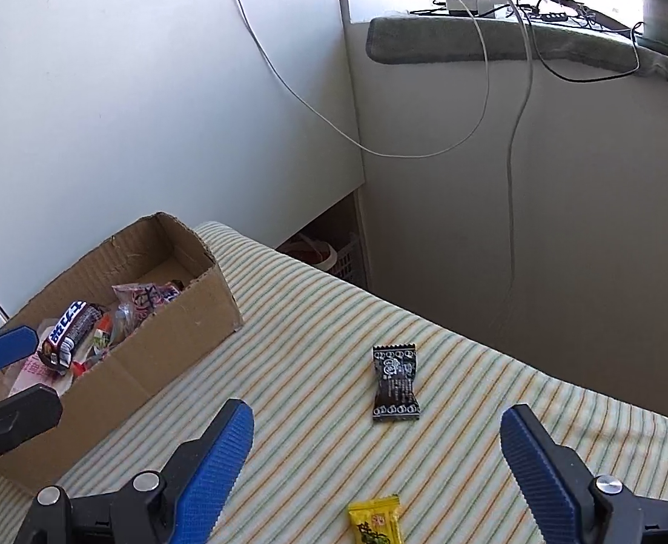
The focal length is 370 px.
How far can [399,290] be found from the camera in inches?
32.61

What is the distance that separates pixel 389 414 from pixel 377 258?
2.050ft

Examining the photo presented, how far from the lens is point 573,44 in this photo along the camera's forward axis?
12.66 inches

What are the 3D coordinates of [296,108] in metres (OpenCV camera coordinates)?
(-0.062, -0.253, 0.540)

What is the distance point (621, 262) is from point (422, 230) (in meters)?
0.36

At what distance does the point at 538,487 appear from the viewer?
7.1 cm

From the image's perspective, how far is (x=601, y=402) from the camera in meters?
0.18

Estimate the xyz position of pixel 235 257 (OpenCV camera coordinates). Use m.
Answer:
(-0.100, -0.016, 0.373)

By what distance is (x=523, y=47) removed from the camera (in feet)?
1.21

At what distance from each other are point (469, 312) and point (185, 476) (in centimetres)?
69.8

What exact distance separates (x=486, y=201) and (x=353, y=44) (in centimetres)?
34.2

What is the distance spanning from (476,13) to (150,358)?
0.62 metres

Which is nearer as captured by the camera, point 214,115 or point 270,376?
point 270,376

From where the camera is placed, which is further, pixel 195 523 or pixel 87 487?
pixel 87 487

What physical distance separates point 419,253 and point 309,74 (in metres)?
0.39

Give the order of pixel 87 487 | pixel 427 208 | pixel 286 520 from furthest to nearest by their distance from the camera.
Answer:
1. pixel 427 208
2. pixel 87 487
3. pixel 286 520

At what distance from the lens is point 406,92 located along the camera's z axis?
53.7 cm

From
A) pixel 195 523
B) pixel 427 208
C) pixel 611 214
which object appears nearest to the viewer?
pixel 195 523

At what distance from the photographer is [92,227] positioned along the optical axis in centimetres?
36.7

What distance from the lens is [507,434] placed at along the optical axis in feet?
0.32

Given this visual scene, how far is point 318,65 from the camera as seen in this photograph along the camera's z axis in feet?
1.75

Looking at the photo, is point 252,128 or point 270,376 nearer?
point 270,376

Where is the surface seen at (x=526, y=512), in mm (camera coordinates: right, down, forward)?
(101, 127, 149)
